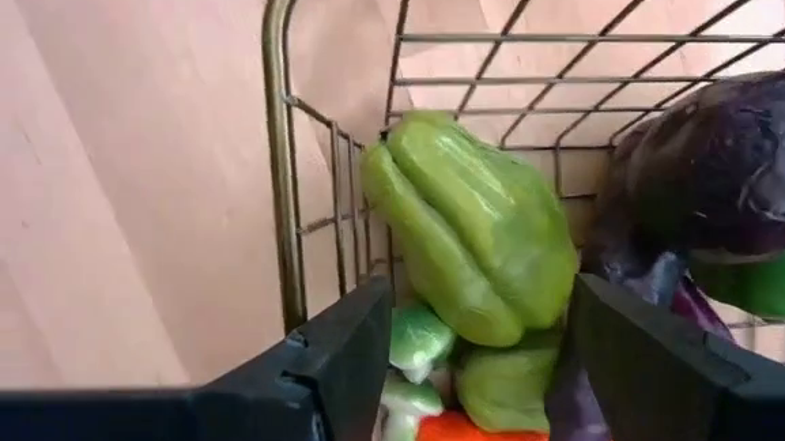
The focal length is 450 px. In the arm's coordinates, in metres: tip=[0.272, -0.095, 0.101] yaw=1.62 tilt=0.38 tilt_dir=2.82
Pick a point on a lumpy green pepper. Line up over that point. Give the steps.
Lumpy green pepper: pixel (470, 225)
Where the gripper would land: (444, 274)
Offset right in the image ≈ 0.008 m
Offset up in the image ≈ 0.018 m
Image right, in the arm's axes = (cos(yaw), sin(yaw)) = (cos(1.62), sin(1.62)) = (-0.049, 0.999)
Image up, in the arm's axes = (-sin(yaw), cos(yaw)) = (-0.999, -0.049)
Move = offset right × image right + offset up × image up = 0.008 × (-0.049, 0.999) + 0.018 × (-0.999, -0.049) = (-0.018, 0.007) m
New position = tip + move = (0.272, -0.095) + (-0.018, 0.007) = (0.254, -0.088) m
Distance to move = √((-0.018)² + 0.007²) = 0.019 m
Lined up to begin with (within 0.02 m)? 0.019 < 0.02, so yes
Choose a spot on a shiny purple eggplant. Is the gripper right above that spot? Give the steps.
Shiny purple eggplant: pixel (748, 158)
Where the gripper would land: (444, 274)
Offset right in the image ≈ 0.090 m
Offset up in the image ≈ 0.039 m
Image right, in the arm's axes = (cos(yaw), sin(yaw)) = (cos(1.62), sin(1.62)) = (-0.049, 0.999)
Image up, in the arm's axes = (-sin(yaw), cos(yaw)) = (-0.999, -0.049)
Move = offset right × image right + offset up × image up = 0.090 × (-0.049, 0.999) + 0.039 × (-0.999, -0.049) = (-0.043, 0.088) m
New position = tip + move = (0.272, -0.095) + (-0.043, 0.088) = (0.229, -0.007) m
Distance to move = √((-0.043)² + 0.088²) = 0.098 m
Lined up (within 0.02 m)? 0.098 ≥ 0.02, so no
